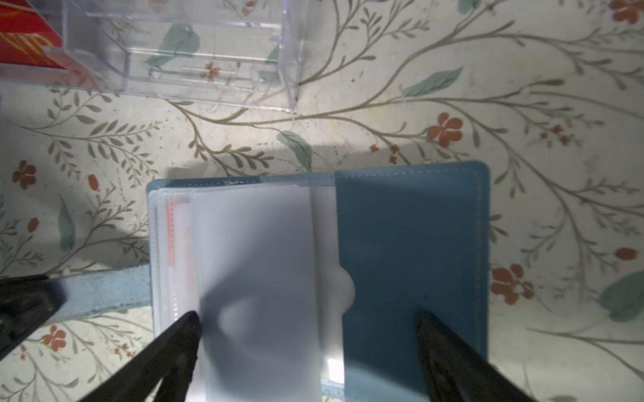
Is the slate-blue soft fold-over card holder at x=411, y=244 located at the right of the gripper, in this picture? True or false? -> true
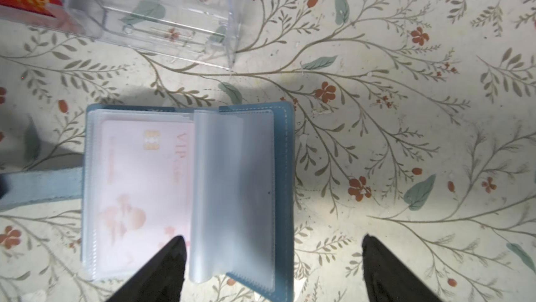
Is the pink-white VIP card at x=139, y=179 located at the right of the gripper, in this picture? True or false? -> false
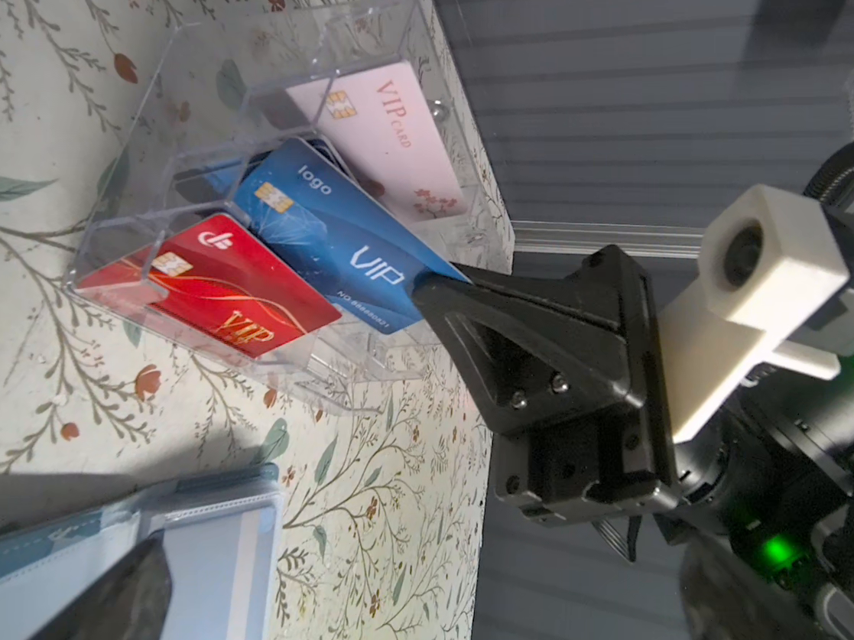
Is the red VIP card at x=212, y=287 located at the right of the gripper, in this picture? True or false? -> false
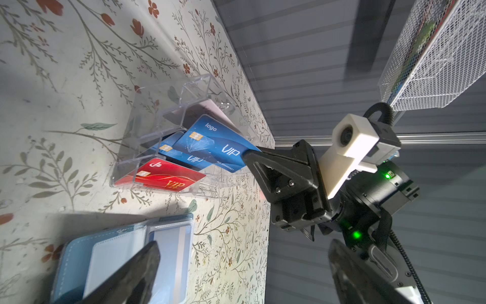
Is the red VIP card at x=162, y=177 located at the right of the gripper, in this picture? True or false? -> false
